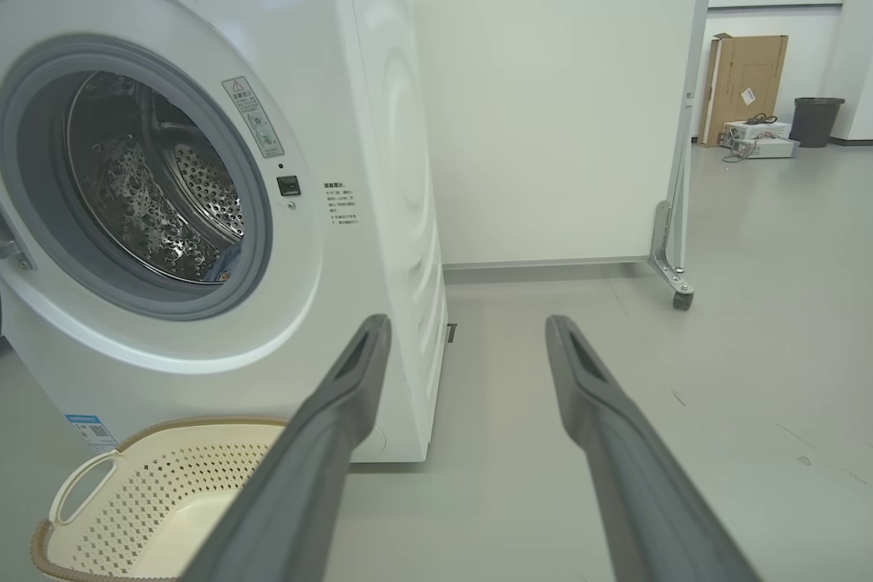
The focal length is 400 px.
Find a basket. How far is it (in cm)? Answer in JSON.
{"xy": [134, 532], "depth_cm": 51.8}
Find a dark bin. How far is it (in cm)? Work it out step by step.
Pixel: (817, 110)
Opposite edges: (793, 118), (833, 124)
Apparent size = √((833 − 793)² + (124 − 118)²) = 40 px
Real size ≈ 24.7 cm
Distance = focal length × real size ÷ apparent size = 400 × 24.7 ÷ 40 = 247.0 cm
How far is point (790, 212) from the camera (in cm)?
145.0
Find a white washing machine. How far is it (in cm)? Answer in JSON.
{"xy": [184, 140], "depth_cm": 67.0}
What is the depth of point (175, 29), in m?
0.34
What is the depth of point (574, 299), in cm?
103.4
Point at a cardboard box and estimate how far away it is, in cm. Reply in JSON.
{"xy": [745, 61], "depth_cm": 257.6}
